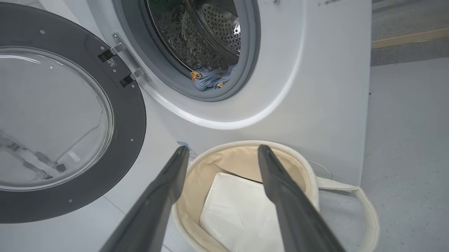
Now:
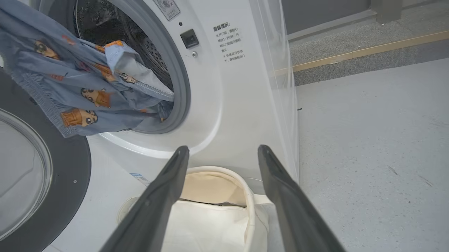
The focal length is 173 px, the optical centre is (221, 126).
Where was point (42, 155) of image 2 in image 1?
[107, 110]
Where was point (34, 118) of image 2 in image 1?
[101, 75]
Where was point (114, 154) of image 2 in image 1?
[165, 120]
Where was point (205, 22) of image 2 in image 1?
out of view
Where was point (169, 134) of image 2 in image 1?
[221, 103]
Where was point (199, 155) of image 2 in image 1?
[252, 127]
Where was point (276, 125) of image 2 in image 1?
[364, 97]
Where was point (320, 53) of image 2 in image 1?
[402, 27]
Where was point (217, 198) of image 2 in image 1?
hidden
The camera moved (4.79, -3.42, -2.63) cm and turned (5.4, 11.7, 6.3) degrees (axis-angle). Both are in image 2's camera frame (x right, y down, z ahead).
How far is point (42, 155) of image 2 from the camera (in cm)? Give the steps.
Same point in image 1: (107, 110)
Lens distortion: too large to triangulate
Depth by eye ≈ 39.4 cm
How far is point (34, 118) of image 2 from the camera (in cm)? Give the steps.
Same point in image 1: (101, 75)
Lens distortion: too large to triangulate
Depth by eye ≈ 38.5 cm
